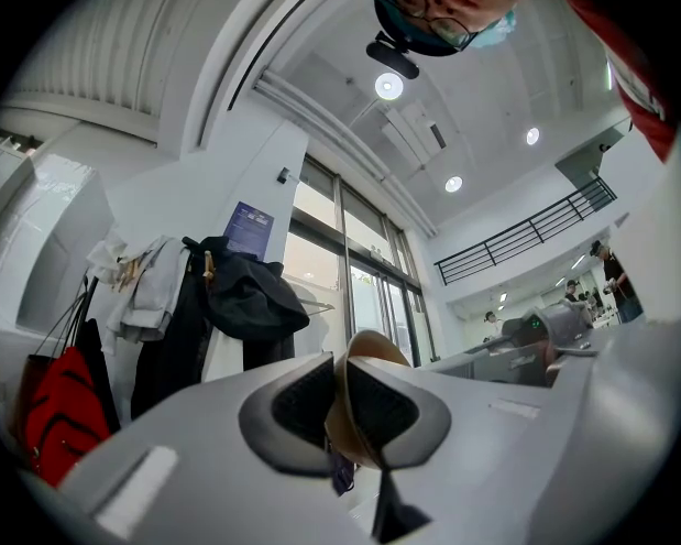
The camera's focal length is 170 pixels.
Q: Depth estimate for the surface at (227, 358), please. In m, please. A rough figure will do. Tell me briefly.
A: The distance from the camera to the surface at (227, 358) is 0.38m.
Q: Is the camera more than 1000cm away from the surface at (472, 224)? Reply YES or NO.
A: NO.
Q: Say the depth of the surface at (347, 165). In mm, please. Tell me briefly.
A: The camera sees the surface at (347, 165) at a depth of 3147mm.
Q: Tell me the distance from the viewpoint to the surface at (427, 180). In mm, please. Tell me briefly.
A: The surface at (427, 180) is at a depth of 4112mm.
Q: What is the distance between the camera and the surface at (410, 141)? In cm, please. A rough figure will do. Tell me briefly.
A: From the lens, the surface at (410, 141) is about 311cm away.
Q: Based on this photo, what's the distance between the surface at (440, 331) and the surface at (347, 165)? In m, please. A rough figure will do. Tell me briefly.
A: The distance of the surface at (440, 331) from the surface at (347, 165) is about 4.14m.
